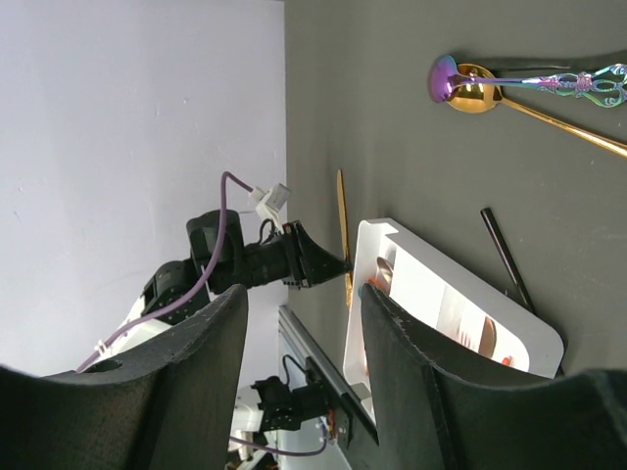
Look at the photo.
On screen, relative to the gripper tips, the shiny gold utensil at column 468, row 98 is higher.
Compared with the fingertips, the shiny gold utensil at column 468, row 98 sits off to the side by 141mm to the right.
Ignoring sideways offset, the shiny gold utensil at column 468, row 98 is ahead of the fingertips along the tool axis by 229mm.
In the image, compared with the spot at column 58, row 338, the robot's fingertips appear higher.
